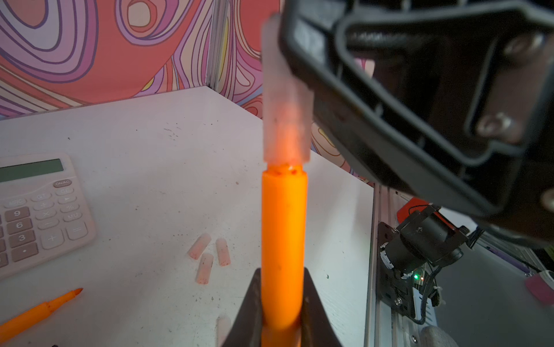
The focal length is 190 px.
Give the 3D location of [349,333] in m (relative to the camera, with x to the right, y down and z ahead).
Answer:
(0.108, 0.231, 0.294)

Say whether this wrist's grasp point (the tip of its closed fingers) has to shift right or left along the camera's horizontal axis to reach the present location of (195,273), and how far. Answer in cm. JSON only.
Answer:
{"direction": "left", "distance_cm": 12.0}

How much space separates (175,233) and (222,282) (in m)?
0.105

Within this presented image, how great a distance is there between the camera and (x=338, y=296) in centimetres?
32.9

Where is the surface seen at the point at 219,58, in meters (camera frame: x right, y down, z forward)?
(-0.230, -0.405, 0.751)

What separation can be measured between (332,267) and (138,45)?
693mm

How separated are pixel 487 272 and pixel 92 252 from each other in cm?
85.2

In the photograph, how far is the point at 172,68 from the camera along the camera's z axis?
2.071 ft

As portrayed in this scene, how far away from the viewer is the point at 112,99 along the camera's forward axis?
1.702ft

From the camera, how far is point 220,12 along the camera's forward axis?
0.668 metres

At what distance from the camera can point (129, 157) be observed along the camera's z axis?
383 millimetres

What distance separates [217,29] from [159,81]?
10.93 inches

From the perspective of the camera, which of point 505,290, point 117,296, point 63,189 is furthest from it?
point 505,290

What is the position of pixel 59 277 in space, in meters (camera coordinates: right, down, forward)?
(-0.258, 0.117, 0.227)

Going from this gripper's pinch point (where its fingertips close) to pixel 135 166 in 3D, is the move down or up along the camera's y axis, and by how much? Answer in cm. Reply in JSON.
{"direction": "up", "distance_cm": 5.8}

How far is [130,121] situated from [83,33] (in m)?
0.183

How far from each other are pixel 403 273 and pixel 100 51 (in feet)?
2.647

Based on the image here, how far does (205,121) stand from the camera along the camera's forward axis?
1.867ft

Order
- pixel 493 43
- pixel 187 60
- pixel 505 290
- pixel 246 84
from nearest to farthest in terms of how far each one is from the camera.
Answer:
pixel 493 43, pixel 505 290, pixel 187 60, pixel 246 84

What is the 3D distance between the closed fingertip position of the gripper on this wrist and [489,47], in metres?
0.113

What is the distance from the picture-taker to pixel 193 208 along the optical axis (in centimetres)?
35.3

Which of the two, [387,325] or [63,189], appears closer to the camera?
[63,189]

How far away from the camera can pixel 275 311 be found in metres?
0.065

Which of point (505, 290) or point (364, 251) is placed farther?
point (505, 290)

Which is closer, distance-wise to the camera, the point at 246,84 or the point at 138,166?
the point at 138,166

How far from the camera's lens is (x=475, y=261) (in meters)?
0.528

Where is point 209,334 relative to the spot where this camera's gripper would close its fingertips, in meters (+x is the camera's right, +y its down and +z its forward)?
(-0.084, 0.137, 0.143)
